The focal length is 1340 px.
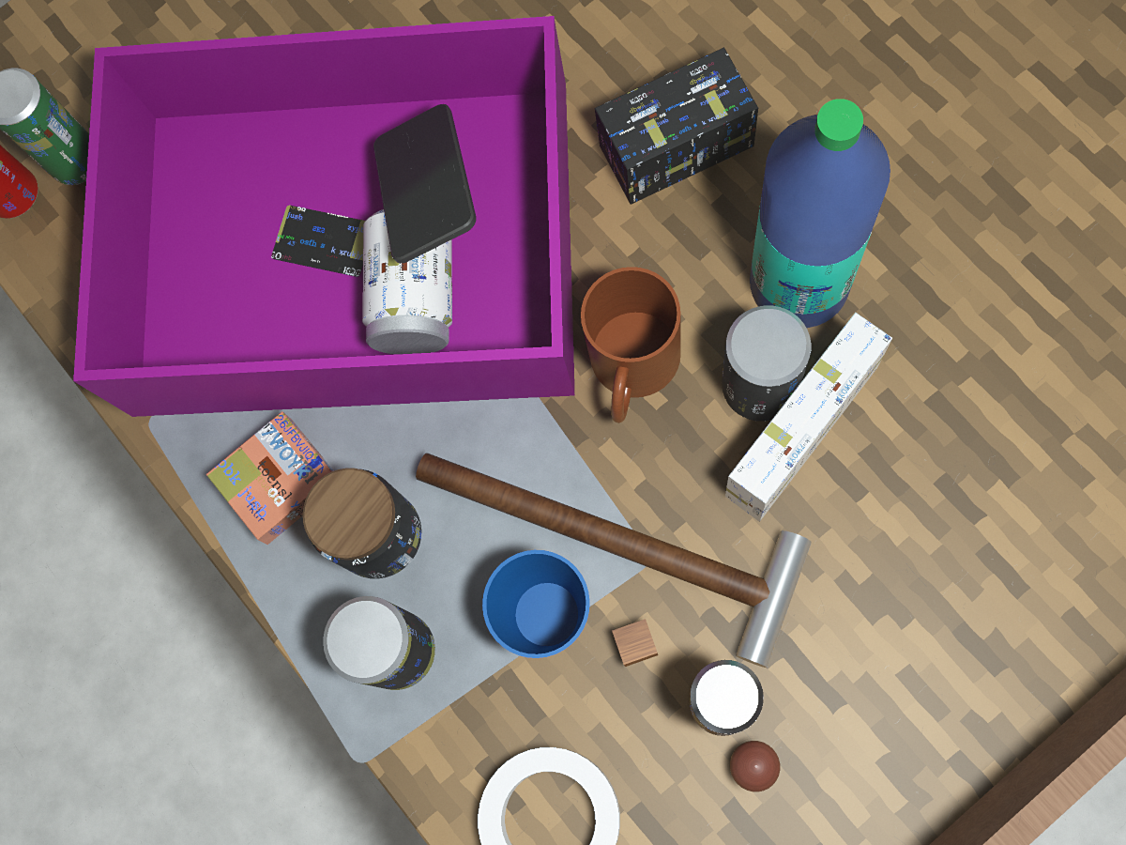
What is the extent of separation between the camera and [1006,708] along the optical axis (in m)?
1.08

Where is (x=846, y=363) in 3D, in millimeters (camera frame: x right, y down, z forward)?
(227, -47, 1066)

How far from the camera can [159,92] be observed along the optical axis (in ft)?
4.00

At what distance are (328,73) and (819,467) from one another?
0.56 meters

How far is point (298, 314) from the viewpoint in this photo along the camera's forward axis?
1.21 metres

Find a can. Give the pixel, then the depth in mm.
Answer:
[378, 644], 1011 mm

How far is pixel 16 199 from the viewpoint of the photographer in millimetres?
1233

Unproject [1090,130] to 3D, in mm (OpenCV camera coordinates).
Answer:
(470, -259, 1188)

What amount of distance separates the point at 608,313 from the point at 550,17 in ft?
0.83

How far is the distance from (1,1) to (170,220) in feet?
3.77

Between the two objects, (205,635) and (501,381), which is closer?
(501,381)

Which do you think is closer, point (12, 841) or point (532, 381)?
point (532, 381)

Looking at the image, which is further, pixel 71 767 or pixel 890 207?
pixel 71 767

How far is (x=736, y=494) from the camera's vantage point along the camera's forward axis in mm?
1096

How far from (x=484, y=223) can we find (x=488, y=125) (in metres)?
0.10

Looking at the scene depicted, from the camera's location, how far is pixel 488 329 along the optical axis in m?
1.19

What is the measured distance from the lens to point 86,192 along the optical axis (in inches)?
44.33

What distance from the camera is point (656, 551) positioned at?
1.11 m
